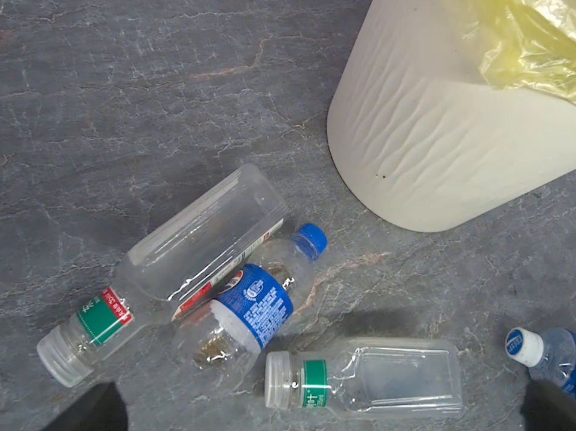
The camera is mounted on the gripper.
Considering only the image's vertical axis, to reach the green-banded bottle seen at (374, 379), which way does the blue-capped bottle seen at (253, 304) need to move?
down
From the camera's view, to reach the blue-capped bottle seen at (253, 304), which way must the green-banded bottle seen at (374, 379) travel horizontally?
left
